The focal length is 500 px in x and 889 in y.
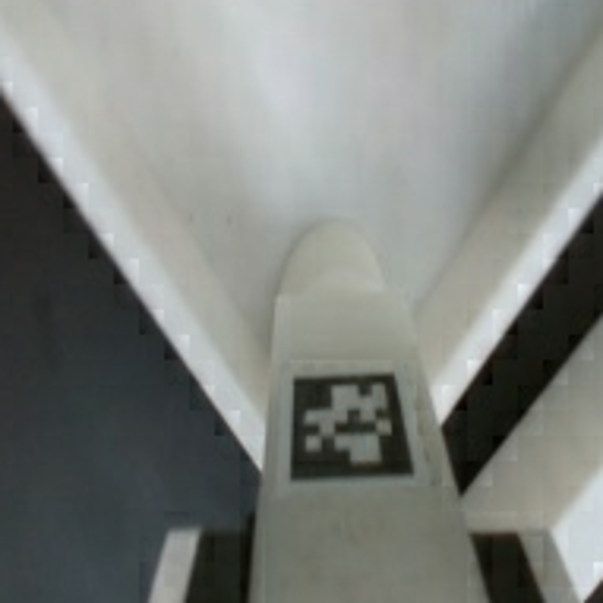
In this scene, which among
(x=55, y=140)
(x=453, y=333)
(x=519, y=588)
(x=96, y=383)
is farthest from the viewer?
(x=96, y=383)

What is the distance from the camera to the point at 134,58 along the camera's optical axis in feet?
0.439

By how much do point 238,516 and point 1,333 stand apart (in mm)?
77

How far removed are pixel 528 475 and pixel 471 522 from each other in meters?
0.021

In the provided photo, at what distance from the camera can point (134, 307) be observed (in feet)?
0.490

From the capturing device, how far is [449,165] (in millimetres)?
145

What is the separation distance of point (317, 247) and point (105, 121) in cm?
5.9

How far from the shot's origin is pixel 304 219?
145 millimetres

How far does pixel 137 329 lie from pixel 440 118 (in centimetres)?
9.6

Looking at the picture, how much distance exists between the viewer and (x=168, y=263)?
0.407 ft

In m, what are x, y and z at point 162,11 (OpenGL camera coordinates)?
(-0.036, 0.043, -0.132)

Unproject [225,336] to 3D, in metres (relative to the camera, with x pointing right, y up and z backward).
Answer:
(-0.020, -0.005, -0.133)

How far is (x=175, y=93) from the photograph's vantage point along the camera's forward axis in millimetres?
136

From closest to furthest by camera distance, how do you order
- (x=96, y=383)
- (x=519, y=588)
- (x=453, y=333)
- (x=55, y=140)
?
1. (x=519, y=588)
2. (x=55, y=140)
3. (x=453, y=333)
4. (x=96, y=383)

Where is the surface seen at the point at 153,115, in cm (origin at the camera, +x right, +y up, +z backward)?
(-4.0, 2.8, -13.7)

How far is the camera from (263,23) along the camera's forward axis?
13.4cm

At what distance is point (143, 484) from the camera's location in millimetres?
161

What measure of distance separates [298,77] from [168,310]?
0.050 meters

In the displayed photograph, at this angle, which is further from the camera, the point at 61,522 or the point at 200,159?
the point at 61,522

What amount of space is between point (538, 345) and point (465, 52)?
61mm

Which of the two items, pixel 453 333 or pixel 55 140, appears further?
pixel 453 333

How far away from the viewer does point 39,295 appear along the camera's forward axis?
147 mm

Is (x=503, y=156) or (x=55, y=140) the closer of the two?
(x=55, y=140)
